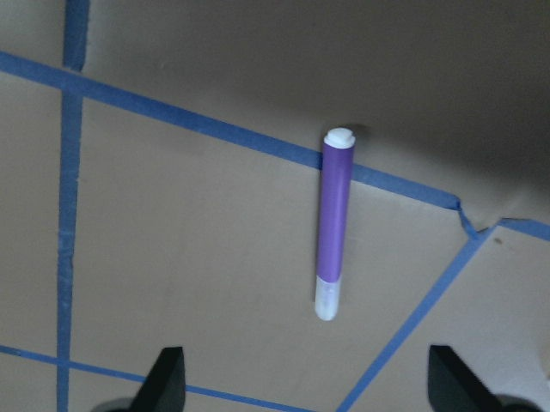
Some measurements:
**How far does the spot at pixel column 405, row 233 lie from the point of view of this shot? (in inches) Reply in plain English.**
The camera sees the spot at pixel column 405, row 233 at a depth of 9.3 inches.

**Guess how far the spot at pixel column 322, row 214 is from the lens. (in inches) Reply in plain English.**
The camera sees the spot at pixel column 322, row 214 at a depth of 8.8 inches.

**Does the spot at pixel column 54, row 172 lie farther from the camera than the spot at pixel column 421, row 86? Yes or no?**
yes

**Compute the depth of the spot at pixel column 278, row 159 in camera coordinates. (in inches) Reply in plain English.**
The spot at pixel column 278, row 159 appears at a camera distance of 8.3 inches.

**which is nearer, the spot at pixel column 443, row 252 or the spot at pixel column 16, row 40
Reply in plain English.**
In this photo, of the spot at pixel column 443, row 252 and the spot at pixel column 16, row 40, the one closer to the camera is the spot at pixel column 16, row 40.

